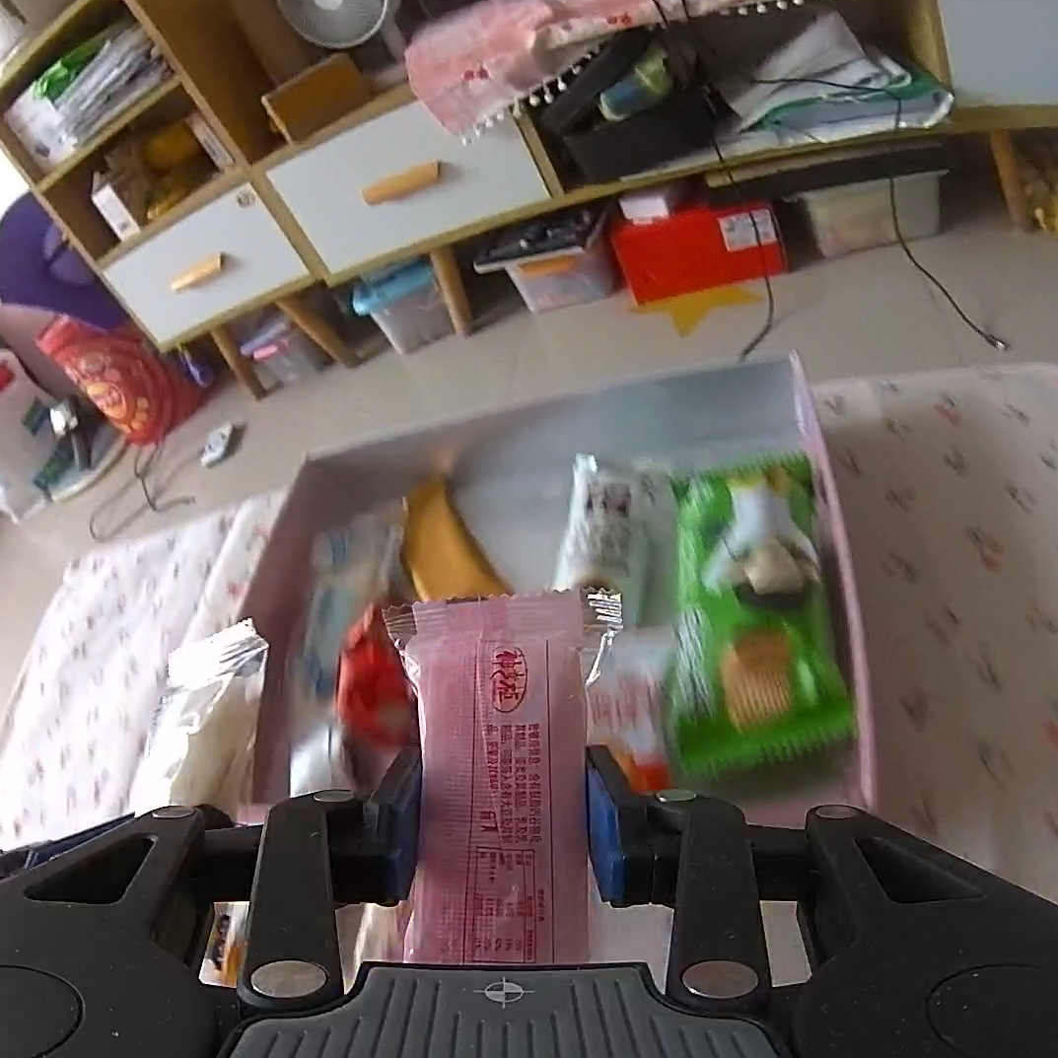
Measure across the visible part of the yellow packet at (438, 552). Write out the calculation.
True size ~ 3.4 cm
Edge pixels: (406, 571), (470, 534)
Apparent size = sqrt((470 - 406)**2 + (571 - 534)**2) = 74 px
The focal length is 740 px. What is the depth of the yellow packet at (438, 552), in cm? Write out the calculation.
Distance from the camera = focal length * true size / apparent size = 740 * 3.4 / 74 = 34.0 cm
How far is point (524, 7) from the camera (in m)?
0.707
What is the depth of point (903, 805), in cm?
20.5
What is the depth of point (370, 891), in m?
0.094
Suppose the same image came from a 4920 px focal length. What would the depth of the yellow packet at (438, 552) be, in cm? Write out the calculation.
Distance from the camera = focal length * true size / apparent size = 4920 * 3.4 / 74 = 226.1 cm
